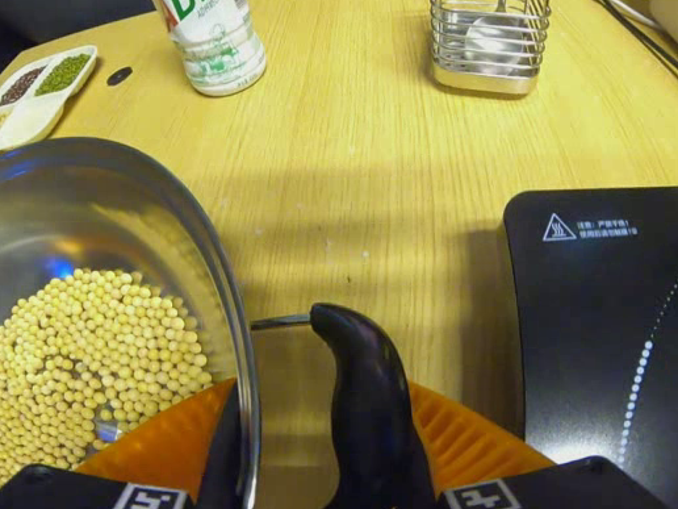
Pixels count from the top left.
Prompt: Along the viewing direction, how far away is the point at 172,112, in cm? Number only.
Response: 30.2

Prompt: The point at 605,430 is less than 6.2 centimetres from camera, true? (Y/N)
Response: N

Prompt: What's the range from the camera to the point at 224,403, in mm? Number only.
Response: 123

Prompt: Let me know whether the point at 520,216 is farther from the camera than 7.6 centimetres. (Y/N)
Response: Y

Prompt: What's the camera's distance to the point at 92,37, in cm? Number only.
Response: 42.1

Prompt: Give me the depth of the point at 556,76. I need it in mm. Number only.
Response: 266

